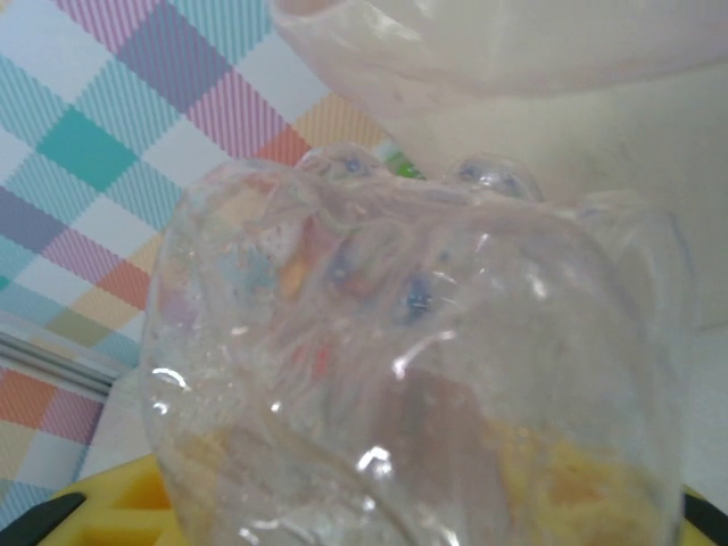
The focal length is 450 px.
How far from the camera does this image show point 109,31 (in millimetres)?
451

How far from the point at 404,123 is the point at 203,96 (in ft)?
1.25

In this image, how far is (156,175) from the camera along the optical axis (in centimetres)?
57.7

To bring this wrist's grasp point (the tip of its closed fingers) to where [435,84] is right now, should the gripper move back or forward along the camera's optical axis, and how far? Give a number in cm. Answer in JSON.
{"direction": "forward", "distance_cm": 7.4}

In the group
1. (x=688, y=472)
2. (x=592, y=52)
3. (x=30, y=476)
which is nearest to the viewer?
(x=592, y=52)

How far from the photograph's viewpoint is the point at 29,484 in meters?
0.75

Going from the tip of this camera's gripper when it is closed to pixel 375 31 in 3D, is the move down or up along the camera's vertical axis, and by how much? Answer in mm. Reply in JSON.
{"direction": "up", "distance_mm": 120}

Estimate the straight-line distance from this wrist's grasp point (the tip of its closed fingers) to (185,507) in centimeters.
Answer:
4.1

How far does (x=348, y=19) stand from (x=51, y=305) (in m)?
0.80

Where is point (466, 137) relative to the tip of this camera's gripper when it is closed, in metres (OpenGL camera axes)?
(0.045, 0.094, -0.097)

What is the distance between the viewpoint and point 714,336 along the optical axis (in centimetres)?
29.1

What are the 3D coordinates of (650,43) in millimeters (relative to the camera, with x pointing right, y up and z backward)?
(89, 71, -136)

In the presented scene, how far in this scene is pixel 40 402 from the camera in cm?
81.9

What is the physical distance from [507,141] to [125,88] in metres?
0.47

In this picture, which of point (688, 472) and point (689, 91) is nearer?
point (689, 91)

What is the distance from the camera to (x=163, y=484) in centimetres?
6.6

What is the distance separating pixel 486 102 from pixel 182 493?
0.517 feet

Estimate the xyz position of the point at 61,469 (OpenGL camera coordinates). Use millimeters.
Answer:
(-535, -351, -798)

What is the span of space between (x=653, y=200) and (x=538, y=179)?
53 millimetres

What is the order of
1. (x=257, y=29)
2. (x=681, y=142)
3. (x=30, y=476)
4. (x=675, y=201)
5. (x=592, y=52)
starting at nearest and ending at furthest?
1. (x=592, y=52)
2. (x=681, y=142)
3. (x=675, y=201)
4. (x=257, y=29)
5. (x=30, y=476)

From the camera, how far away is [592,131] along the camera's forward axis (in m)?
0.17

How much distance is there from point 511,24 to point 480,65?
1.7cm

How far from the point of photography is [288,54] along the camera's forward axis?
0.48 metres

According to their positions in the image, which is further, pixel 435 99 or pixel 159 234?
pixel 159 234

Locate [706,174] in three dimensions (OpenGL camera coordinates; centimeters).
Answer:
(14.6, 4.2, -18.5)

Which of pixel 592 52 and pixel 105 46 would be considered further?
pixel 105 46

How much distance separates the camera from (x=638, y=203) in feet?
0.66
